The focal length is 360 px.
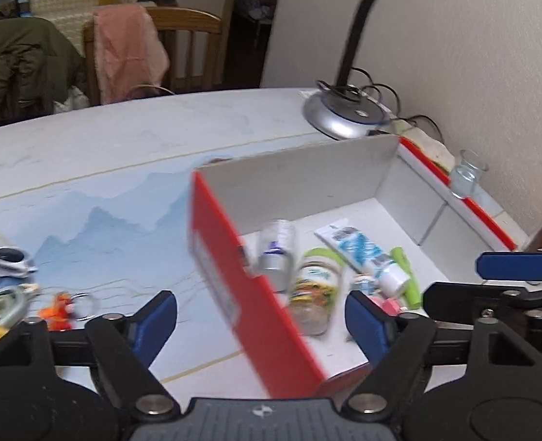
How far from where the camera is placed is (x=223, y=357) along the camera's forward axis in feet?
1.040

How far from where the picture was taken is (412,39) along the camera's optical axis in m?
0.724

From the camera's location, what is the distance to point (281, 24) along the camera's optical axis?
109.3cm

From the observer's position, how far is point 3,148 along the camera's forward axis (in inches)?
17.55

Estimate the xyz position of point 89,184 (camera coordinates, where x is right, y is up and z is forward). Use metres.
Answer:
(-0.238, 0.047, 0.434)

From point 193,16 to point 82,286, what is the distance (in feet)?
3.293

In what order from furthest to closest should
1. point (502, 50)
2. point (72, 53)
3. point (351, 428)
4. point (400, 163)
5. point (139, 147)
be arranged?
1. point (72, 53)
2. point (502, 50)
3. point (139, 147)
4. point (400, 163)
5. point (351, 428)

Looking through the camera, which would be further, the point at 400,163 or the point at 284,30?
the point at 284,30

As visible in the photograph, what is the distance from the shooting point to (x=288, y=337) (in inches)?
9.13

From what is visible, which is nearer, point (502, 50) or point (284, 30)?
point (502, 50)

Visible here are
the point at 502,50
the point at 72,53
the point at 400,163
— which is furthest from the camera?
the point at 72,53

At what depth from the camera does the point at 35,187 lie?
0.409 meters

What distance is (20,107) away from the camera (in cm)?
99.4

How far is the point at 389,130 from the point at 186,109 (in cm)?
37.4

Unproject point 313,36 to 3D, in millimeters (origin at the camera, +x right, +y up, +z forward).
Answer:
(132, 551, 988)

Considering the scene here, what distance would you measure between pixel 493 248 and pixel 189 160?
41.6 cm

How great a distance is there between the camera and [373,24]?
0.801 metres

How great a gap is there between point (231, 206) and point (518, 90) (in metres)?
0.601

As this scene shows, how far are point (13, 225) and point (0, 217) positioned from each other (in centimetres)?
2.8

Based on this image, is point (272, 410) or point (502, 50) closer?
point (272, 410)

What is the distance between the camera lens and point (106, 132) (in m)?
0.517

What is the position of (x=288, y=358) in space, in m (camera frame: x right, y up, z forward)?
(0.013, -0.096, 0.241)

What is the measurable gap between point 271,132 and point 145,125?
209 mm
